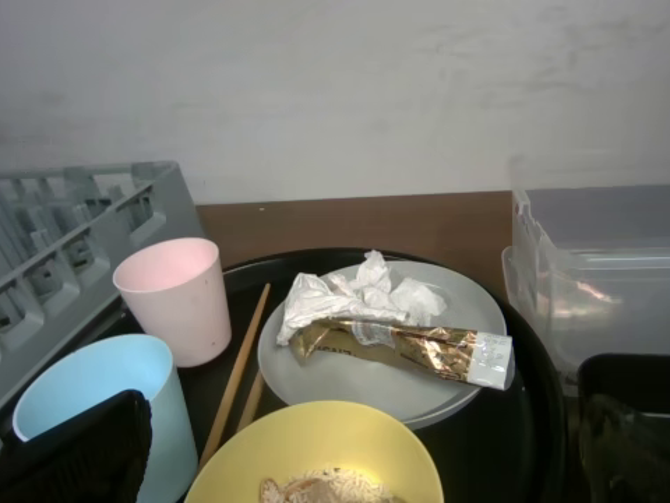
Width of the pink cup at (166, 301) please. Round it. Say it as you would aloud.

seven centimetres

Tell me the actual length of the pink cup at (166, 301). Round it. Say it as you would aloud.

ten centimetres

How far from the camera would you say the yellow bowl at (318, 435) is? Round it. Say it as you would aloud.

twenty-five centimetres

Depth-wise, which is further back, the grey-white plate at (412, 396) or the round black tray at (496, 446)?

the grey-white plate

